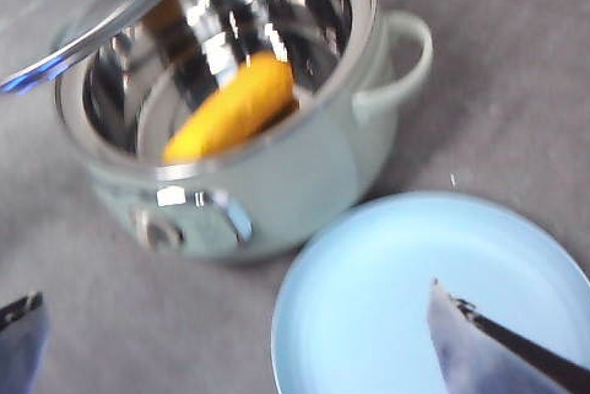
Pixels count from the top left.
Q: Would moving the gripper 0.5 meters in its pointing direction leave it still before the corn located at (x=231, y=106)? Answer in JSON.
A: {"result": false}
Q: Please check if the fingers are aligned to the corn located at (x=231, y=106) within 0.03 meters. Answer in JSON.
A: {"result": true}
